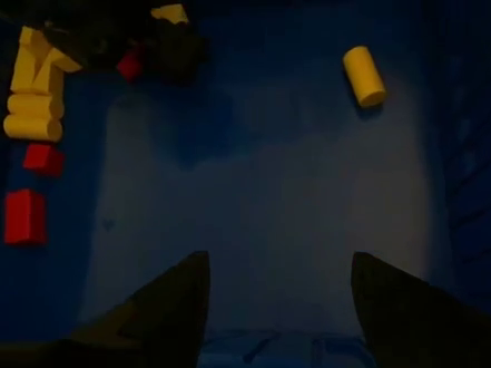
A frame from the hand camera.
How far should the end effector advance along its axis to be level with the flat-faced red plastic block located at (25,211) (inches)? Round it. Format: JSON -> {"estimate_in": 11}
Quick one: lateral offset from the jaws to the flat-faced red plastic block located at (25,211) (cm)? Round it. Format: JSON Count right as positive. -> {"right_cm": -27}
